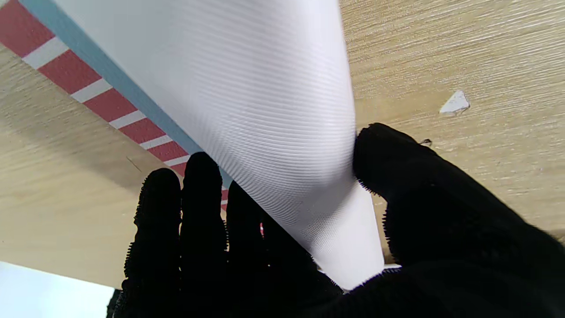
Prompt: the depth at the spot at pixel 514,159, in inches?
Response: 5.6 inches

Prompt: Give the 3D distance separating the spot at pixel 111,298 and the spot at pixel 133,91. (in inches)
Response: 31.7 inches

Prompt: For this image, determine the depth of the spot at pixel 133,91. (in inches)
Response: 4.3 inches

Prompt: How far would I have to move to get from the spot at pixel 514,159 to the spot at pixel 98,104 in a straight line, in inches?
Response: 9.1 inches

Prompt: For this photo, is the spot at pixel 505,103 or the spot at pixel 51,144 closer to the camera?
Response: the spot at pixel 505,103

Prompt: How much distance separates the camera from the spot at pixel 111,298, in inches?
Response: 26.4 inches

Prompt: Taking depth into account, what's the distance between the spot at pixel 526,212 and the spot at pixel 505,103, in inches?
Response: 6.1 inches

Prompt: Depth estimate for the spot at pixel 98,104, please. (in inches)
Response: 4.5 inches

